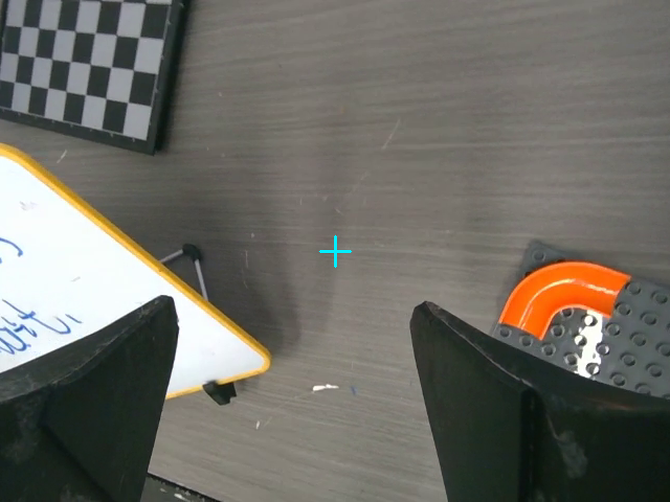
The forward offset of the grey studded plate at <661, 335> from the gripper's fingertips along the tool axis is 7.3 centimetres.
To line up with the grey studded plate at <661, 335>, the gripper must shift right.
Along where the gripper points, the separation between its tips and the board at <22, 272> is 13.1 centimetres.
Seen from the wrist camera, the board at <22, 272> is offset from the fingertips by 21.2 centimetres left.
